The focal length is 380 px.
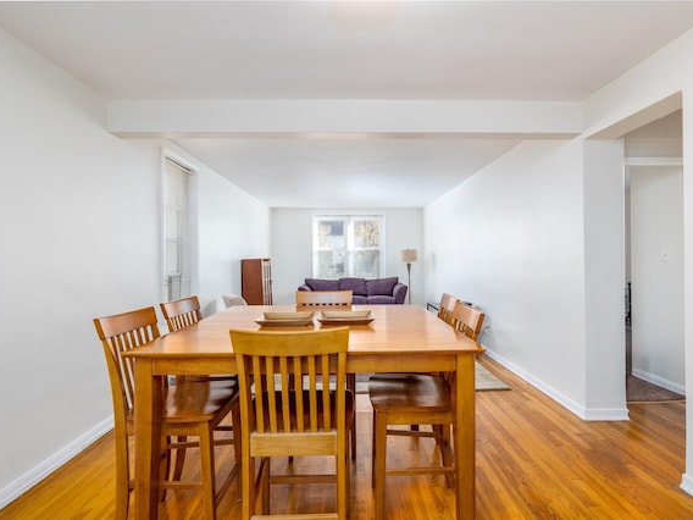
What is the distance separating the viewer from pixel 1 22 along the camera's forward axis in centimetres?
189

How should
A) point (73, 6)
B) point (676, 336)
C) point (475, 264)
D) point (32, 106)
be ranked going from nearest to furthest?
point (73, 6) < point (32, 106) < point (676, 336) < point (475, 264)

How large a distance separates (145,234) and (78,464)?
1.66 metres

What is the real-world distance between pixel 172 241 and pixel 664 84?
399cm

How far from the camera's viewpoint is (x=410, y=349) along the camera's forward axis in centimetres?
156

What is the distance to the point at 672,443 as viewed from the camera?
2385 mm

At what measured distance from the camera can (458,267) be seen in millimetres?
5882

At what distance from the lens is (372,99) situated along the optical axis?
2771 mm

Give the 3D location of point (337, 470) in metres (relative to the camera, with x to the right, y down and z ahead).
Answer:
(-0.03, 0.83, 1.50)

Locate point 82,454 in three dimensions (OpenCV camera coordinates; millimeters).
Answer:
(-1616, 1193, 2387)

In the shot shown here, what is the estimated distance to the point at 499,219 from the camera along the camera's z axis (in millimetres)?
4318

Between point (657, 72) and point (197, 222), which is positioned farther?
point (197, 222)

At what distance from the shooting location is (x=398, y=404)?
67.5 inches

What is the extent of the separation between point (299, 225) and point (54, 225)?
6032 millimetres

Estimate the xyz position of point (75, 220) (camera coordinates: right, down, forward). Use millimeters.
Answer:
(-1681, -246, 2416)

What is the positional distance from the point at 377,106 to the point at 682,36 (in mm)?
1749

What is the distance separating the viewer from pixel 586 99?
276 centimetres

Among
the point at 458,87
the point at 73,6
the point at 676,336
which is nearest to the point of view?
the point at 73,6

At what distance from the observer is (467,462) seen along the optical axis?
1595mm

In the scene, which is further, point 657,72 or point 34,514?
point 657,72

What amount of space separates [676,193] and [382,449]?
346cm

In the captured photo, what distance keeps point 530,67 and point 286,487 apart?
2.78 meters

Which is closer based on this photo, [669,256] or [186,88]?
[186,88]
